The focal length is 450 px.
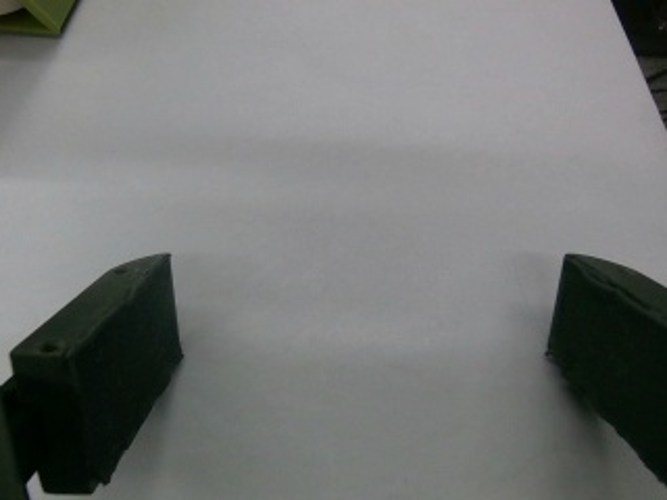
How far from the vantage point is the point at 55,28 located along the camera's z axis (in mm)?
147

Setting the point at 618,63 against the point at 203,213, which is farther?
the point at 618,63

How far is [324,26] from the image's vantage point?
0.155 m

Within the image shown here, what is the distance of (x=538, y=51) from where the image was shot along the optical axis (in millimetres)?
151

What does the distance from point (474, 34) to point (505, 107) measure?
34 millimetres

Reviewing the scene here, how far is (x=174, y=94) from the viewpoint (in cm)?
13.7

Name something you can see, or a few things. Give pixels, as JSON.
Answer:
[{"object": "box", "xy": [42, 13]}]

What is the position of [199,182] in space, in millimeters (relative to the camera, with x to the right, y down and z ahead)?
(-37, -18, 122)

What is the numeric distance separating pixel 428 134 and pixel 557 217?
44mm

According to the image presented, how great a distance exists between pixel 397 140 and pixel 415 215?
0.026 meters

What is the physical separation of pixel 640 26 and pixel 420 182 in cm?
148.2

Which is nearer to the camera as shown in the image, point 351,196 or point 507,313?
point 507,313

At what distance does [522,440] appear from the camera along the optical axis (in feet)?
0.288

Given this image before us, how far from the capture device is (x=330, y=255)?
113 millimetres

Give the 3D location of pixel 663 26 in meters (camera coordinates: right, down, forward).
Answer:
(0.879, -0.597, 1.213)

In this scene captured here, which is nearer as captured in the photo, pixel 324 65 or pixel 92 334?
pixel 92 334

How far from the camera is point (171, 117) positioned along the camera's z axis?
13.3 centimetres

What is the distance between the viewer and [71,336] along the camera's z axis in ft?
0.198
